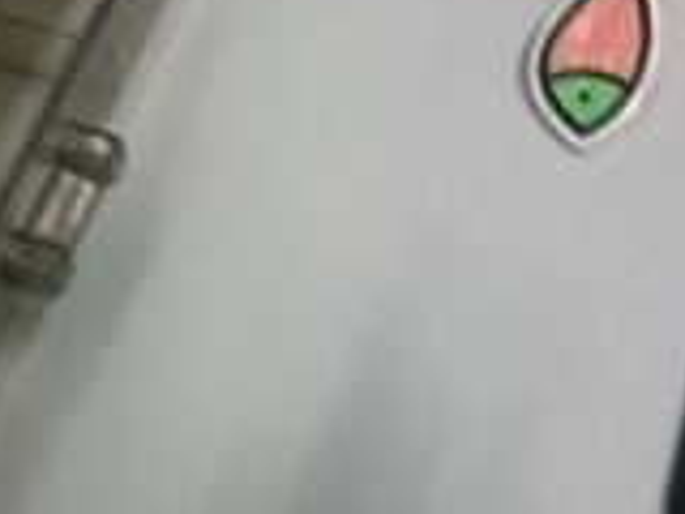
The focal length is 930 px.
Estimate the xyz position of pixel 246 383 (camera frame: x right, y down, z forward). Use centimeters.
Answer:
(-1.9, 2.4, 17.8)

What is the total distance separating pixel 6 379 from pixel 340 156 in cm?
8.4

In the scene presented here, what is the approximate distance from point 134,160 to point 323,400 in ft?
0.214

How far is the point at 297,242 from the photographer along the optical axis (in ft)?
0.633

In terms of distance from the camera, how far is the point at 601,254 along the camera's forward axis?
20.0 centimetres

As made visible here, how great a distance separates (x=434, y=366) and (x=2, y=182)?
0.096 meters

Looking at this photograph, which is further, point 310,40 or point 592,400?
point 310,40

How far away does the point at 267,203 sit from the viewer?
196mm

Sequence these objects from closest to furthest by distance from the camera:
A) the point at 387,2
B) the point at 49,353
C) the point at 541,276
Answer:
the point at 49,353 → the point at 541,276 → the point at 387,2

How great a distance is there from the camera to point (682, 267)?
201mm

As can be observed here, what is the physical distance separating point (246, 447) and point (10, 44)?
106mm

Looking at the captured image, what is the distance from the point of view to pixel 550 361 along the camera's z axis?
0.617 feet

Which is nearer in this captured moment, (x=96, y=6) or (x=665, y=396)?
(x=665, y=396)

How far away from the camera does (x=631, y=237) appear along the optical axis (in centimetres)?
20.2

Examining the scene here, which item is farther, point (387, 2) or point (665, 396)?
point (387, 2)

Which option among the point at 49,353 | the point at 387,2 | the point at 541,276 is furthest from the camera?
the point at 387,2

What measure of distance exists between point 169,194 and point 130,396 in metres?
0.045

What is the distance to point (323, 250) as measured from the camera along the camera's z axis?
0.193 metres

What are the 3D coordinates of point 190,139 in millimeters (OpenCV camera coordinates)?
(-33, -25, 200)

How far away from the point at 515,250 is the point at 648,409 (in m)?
0.038

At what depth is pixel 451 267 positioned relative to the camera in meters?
0.194

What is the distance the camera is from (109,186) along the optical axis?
0.631ft

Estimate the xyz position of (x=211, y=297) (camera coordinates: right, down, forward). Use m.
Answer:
(-0.026, 0.008, 0.185)
